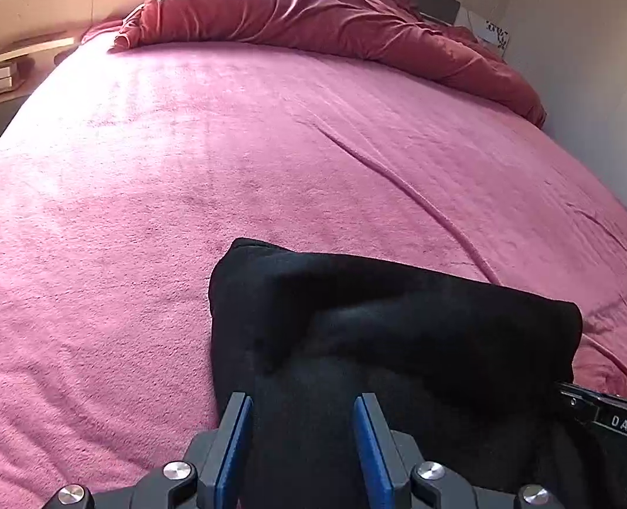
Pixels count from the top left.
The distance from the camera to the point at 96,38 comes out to 0.849 m.
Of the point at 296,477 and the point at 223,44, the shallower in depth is the point at 296,477.
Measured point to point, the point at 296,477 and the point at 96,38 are 1.279 m apart.
